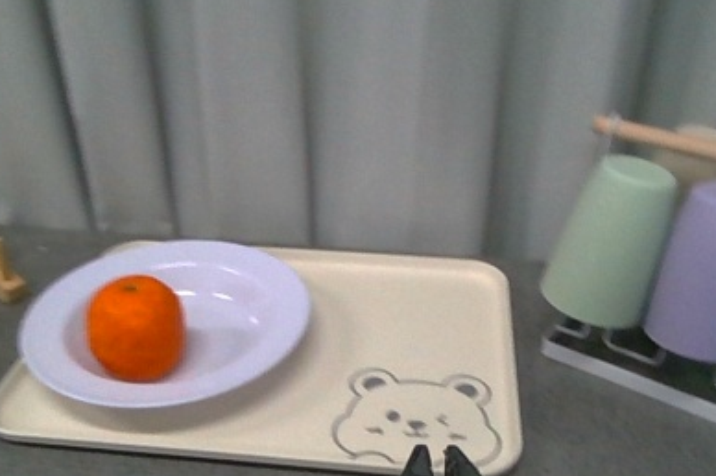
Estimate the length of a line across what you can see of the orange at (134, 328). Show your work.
True size ~ 6.7 cm
Edges: (87, 328), (183, 328)
Size in the image = 183 - 87 = 96 px
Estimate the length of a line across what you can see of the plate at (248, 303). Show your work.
True size ~ 22.1 cm
Edges: (21, 324), (307, 324)
Size in the image = 307 - 21 = 286 px
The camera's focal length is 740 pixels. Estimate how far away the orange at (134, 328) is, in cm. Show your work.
Depth = focal length * true size / size in the image = 740 * 6.7 / 96 = 51.6 cm
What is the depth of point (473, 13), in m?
0.616
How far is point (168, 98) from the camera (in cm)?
69.1
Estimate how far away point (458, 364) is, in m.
0.583
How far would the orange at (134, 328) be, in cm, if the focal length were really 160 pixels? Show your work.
Depth = focal length * true size / size in the image = 160 * 6.7 / 96 = 11.2 cm
